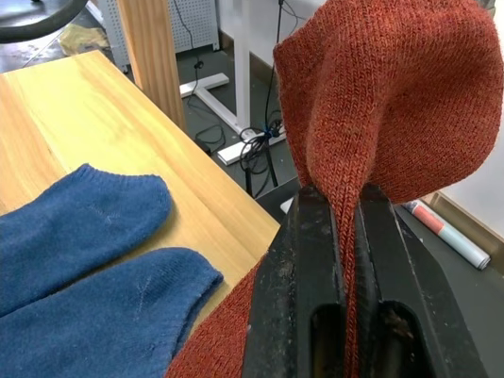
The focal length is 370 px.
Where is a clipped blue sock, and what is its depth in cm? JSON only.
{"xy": [120, 323], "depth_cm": 24.2}
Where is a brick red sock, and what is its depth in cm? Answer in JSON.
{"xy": [391, 75], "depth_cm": 8.7}
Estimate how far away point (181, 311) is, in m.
0.249
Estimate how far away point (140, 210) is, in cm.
31.3
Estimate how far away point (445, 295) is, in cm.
6.2
